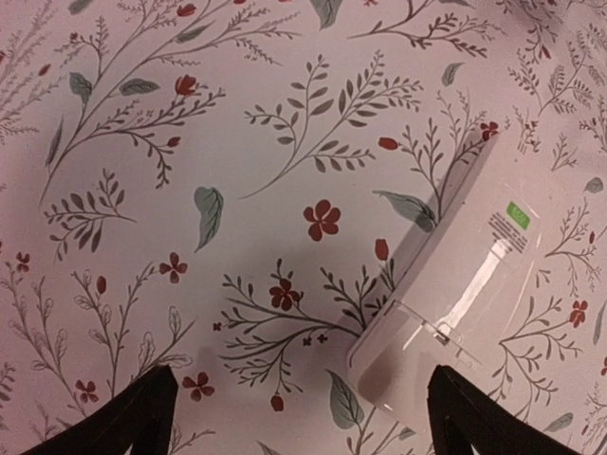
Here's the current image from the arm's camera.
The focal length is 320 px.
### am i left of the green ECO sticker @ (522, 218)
yes

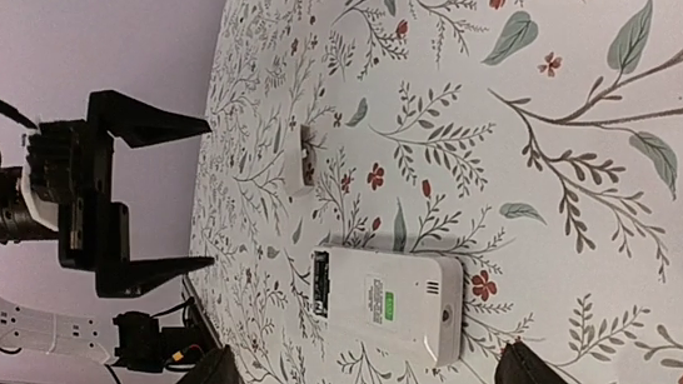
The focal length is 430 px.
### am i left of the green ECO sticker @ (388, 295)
yes

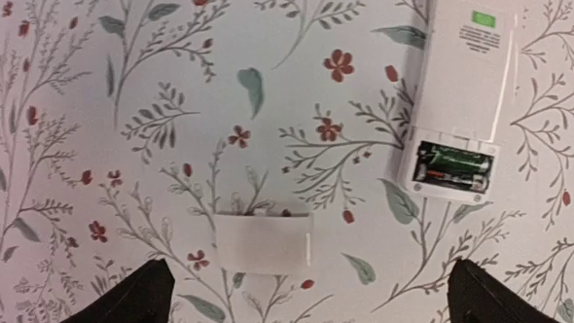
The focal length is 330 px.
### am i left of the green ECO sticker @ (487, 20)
yes

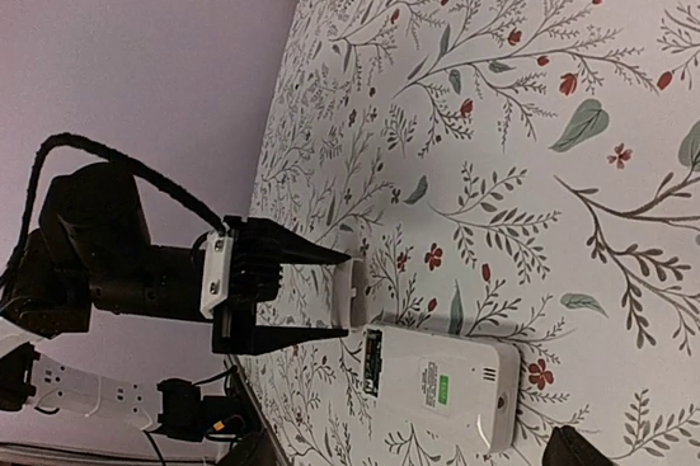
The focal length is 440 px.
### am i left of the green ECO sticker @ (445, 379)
yes

